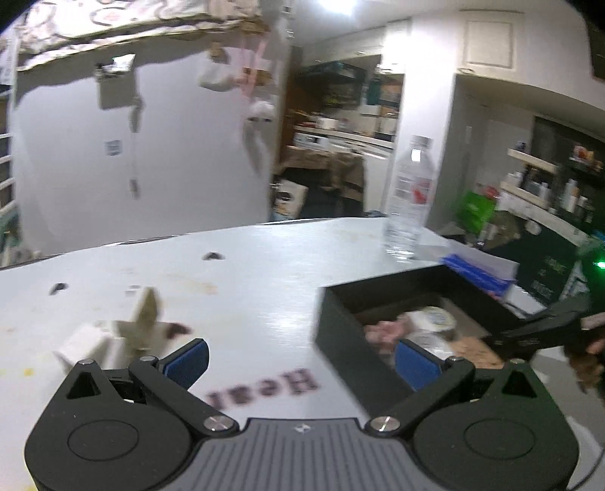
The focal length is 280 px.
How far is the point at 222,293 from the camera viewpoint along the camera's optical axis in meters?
0.34

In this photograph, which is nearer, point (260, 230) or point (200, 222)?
point (260, 230)

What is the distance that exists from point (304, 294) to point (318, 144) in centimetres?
262.0

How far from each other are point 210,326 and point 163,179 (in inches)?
35.16

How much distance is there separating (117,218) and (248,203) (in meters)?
0.56

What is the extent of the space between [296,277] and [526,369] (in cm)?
33.8

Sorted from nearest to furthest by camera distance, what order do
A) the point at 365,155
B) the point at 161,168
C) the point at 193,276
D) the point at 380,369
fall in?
the point at 380,369 < the point at 193,276 < the point at 161,168 < the point at 365,155

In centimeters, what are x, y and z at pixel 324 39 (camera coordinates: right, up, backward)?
(24.2, 246.1, -217.3)

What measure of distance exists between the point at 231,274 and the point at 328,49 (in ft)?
9.75

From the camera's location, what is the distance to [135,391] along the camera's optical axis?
0.261ft

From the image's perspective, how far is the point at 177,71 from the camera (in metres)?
0.75

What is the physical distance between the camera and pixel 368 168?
2.08 m

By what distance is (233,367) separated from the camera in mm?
249

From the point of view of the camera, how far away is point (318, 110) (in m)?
3.06

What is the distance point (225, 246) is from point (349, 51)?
8.505 ft

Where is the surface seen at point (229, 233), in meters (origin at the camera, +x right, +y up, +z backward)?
(-0.130, 0.075, -0.494)

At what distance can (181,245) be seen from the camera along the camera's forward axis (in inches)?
17.29

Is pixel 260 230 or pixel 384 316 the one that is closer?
pixel 384 316

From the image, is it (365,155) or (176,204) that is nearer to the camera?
(176,204)

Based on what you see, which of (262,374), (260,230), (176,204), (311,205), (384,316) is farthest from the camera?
(311,205)

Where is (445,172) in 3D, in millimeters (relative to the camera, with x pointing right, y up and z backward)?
(911, 654, -1535)

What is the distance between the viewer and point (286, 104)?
2887 mm

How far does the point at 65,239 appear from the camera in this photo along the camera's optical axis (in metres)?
0.83
